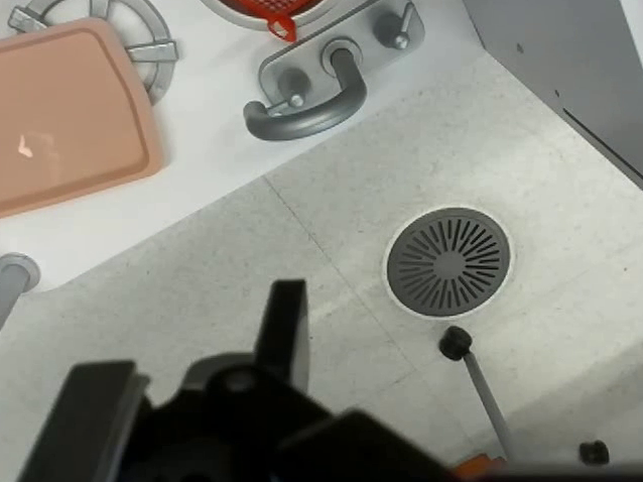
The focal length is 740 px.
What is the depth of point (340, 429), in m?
0.096
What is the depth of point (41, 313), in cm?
126.6
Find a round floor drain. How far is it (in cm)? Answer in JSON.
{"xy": [448, 253], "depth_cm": 127.5}
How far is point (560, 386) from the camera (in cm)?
143.8
